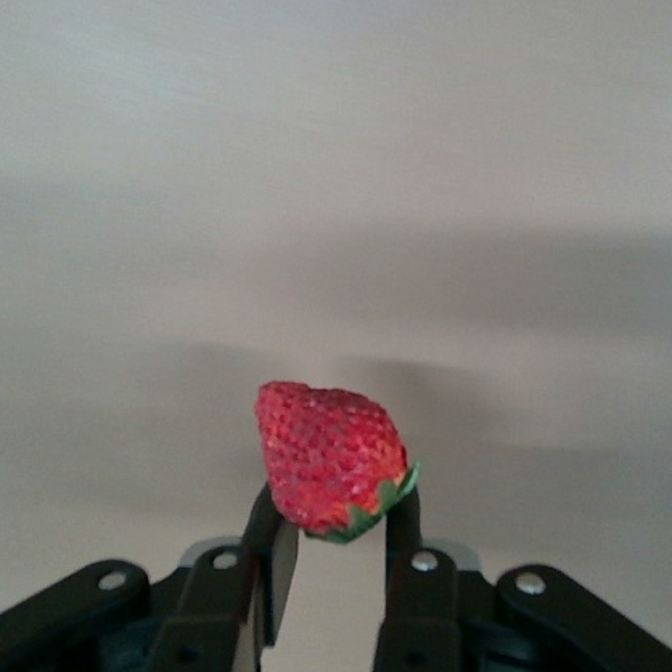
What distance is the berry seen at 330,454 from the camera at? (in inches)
Looks like 5.4 inches.

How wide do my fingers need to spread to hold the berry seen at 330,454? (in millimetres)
About 31 millimetres, judging by the image.

